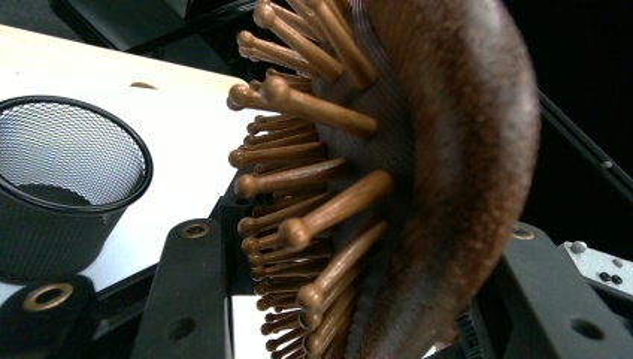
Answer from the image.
Identify whichever of the surface at column 399, row 156 and the surface at column 93, row 63 lies farther from the camera.
The surface at column 93, row 63 lies farther out.
Is the surface at column 161, row 217 or is the surface at column 403, row 117 the farther one from the camera?
The farther one is the surface at column 161, row 217.
Which is the far one, the surface at column 141, row 109 or the surface at column 460, row 156?
The surface at column 141, row 109 is deeper.
How far does the surface at column 138, row 301 lie from the point of view of this shot (cm)?
Close to 7.1 cm.
What is the distance between the surface at column 403, row 117 and the surface at column 399, row 156, measured point to point (cm)?
Roughly 0.8 cm.
